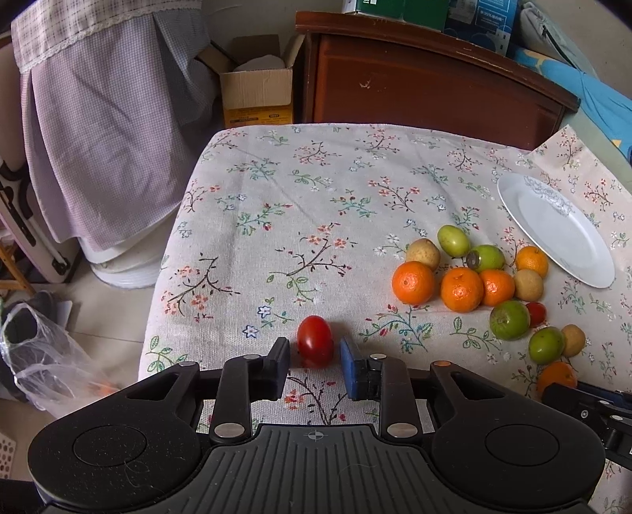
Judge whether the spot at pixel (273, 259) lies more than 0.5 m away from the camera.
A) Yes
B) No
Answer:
B) No
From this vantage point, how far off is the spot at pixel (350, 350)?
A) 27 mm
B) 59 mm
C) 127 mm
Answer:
C) 127 mm
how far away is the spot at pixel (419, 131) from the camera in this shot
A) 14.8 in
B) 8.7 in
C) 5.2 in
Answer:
A) 14.8 in
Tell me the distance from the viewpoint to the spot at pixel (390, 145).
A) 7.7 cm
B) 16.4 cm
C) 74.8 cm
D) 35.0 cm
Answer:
D) 35.0 cm
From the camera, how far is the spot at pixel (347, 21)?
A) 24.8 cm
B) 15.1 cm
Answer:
A) 24.8 cm
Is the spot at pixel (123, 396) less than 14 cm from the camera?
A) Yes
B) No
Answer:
A) Yes
